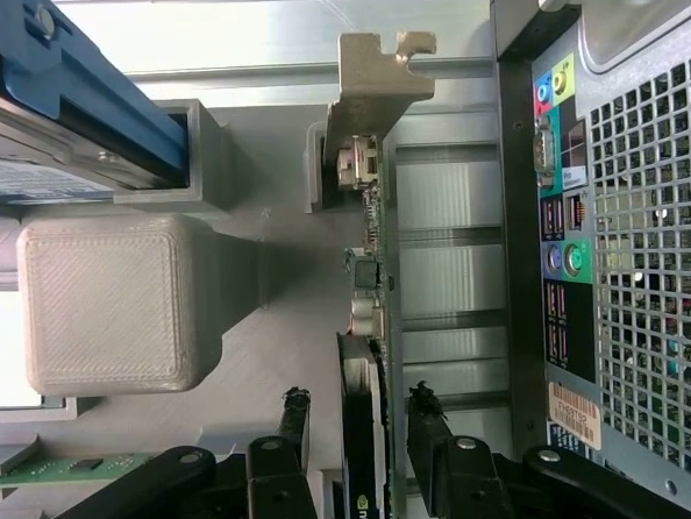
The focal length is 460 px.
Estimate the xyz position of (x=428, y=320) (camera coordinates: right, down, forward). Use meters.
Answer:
(0.040, 0.029, 0.219)

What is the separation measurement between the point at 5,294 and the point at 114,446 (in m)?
0.08

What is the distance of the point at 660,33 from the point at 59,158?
0.17 metres

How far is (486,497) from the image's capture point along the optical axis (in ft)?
0.27

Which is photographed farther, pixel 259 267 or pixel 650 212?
pixel 259 267

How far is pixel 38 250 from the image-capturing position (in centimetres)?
6.9

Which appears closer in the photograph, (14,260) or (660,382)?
(660,382)

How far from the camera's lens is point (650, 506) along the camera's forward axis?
0.259ft

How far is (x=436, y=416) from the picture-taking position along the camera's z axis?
0.431ft

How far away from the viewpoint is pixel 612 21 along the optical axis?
15.5cm

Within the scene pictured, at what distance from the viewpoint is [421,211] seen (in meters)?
0.22

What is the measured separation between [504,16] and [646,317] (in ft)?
0.44

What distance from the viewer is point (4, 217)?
0.640 feet

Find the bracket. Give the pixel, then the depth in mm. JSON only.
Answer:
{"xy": [378, 85], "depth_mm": 90}

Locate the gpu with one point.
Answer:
(367, 334)

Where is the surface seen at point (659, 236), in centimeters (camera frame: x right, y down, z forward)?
(9.0, -0.7, 13.2)

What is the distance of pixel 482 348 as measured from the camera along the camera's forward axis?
21.9 centimetres

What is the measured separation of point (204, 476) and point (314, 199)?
107 mm

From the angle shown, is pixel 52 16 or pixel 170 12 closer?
pixel 52 16
